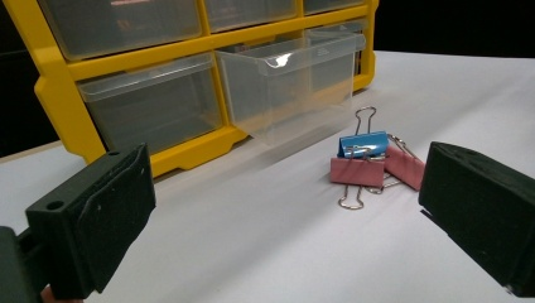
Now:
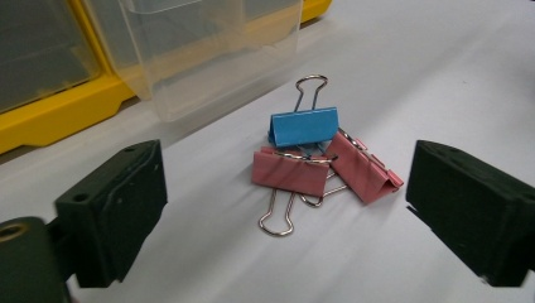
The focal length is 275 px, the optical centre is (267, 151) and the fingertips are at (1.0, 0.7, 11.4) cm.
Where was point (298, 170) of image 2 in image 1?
[362, 168]
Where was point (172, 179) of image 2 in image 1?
[271, 185]
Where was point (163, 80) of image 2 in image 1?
[272, 123]
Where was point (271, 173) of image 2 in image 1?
[344, 172]
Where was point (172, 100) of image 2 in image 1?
[275, 137]
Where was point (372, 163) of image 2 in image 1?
[416, 159]
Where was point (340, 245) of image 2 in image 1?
[399, 213]
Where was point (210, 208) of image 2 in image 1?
[300, 199]
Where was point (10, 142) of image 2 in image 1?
[171, 165]
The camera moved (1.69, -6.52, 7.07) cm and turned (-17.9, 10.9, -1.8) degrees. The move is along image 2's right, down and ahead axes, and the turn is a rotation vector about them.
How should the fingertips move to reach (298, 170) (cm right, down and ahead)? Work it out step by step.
Same point in image 1: (362, 168)
Lens distortion: small
Corrected for the turn = (362, 168) rotated by (17.9, -10.9, 1.8) degrees = (309, 84)
Parallax in y = 84 - 170 = -86 px
Pixels from centre = 84 - 151 = -67 px
Depth = (focal length * move down - pixels from centre * move ahead) / parallax = (275 * (-6.52) - (-67) * 7.07) / (-86) = (-1793 - (-473.69)) / (-86) = -1319.31 / (-86) = 15.3 cm
Right of the camera = (x - centre x) * depth / focal length = (298 - 267) * 15.3 / 275 = 1.7 cm
Down from the camera = (y - centre y) * depth / focal length = (170 - 151) * 15.3 / 275 = 1.1 cm
Offset = (right, down, depth) - fingertips = (1.7, 1.1, 15.3) - (1.0, 0.7, 11.4) = (0.7, 0.4, 3.9) cm
Between the fingers? no
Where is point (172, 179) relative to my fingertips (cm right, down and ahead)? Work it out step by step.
Same point in image 1: (271, 185)
Lens distortion: small
Corrected for the turn = (271, 185) rotated by (17.9, -10.9, 1.8) degrees = (218, 97)
Parallax in y = 97 - 179 = -82 px
Pixels from centre = 97 - 151 = -54 px
Depth = (focal length * move down - pixels from centre * move ahead) / parallax = (275 * (-6.52) - (-54) * 7.07) / (-82) = (-1793 - (-381.78)) / (-82) = -1411.22 / (-82) = 17.2 cm
Right of the camera = (x - centre x) * depth / focal length = (172 - 267) * 17.2 / 275 = -5.9 cm
Down from the camera = (y - centre y) * depth / focal length = (179 - 151) * 17.2 / 275 = 1.8 cm
Offset = (right, down, depth) - fingertips = (-5.9, 1.8, 17.2) - (1.0, 0.7, 11.4) = (-6.9, 1.1, 5.8) cm
Between the fingers? no
